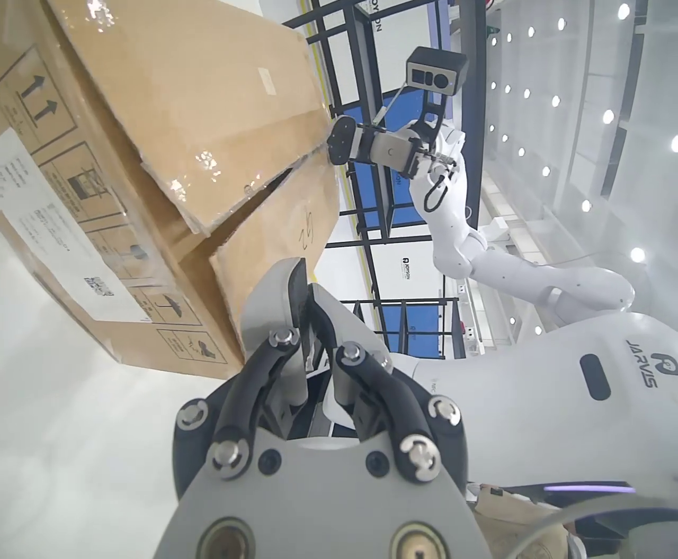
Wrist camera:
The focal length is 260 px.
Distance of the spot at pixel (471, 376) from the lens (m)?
0.443 m
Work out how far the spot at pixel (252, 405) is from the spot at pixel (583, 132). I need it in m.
5.614 m
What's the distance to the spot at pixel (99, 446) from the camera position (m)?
0.219 m
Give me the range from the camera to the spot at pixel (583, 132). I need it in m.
3.418 m
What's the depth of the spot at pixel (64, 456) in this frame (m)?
0.193 m
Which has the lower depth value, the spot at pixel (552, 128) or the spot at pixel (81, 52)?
the spot at pixel (81, 52)
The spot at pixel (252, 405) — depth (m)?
0.072 m
